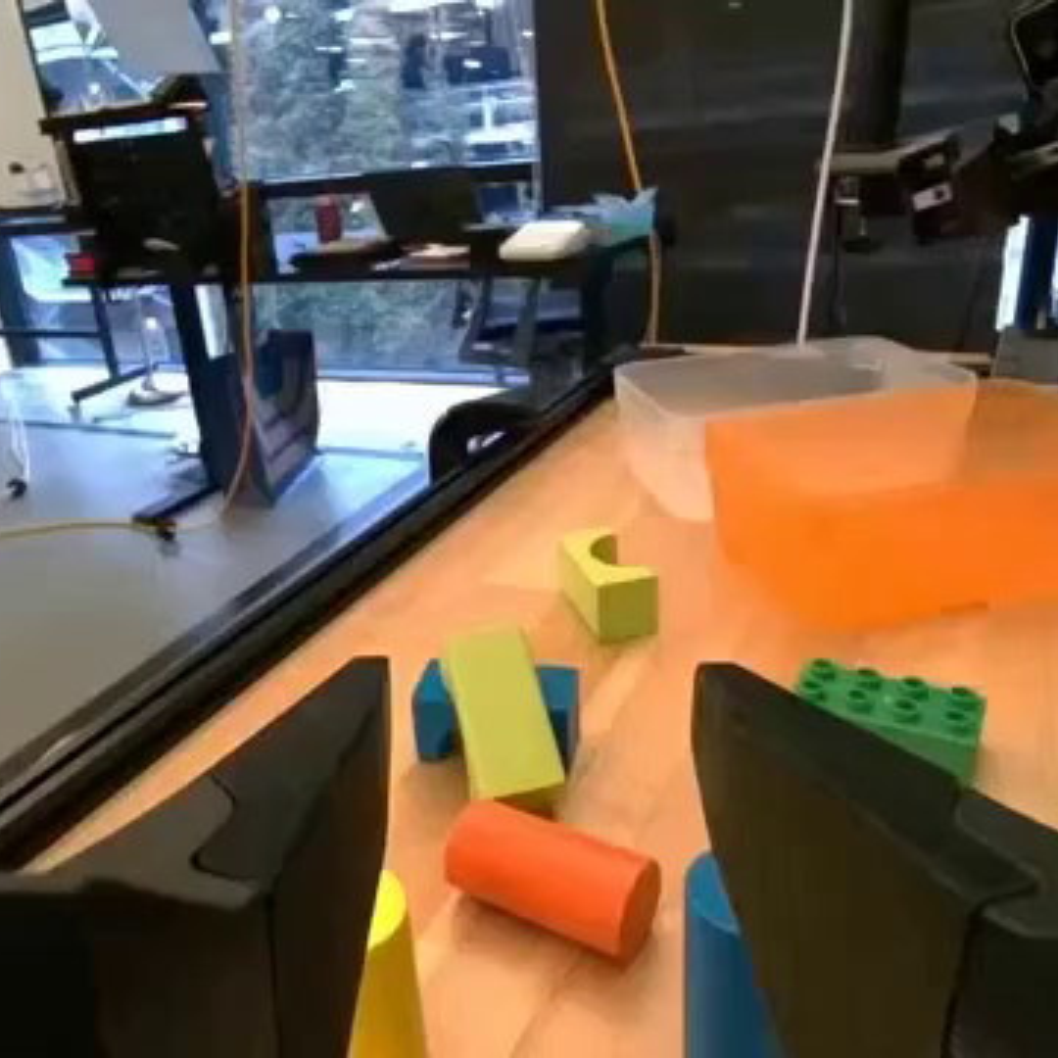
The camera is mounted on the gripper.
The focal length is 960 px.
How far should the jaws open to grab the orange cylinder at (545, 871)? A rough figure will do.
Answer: 3 centimeters
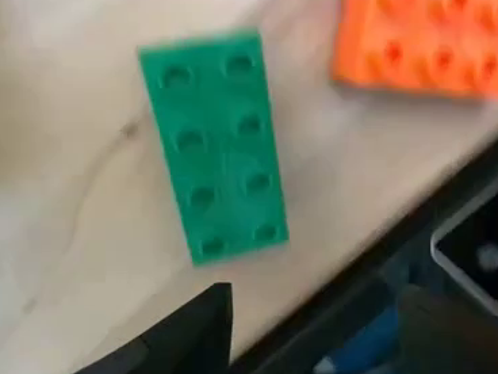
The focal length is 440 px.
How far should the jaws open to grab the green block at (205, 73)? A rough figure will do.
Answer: 3 centimeters
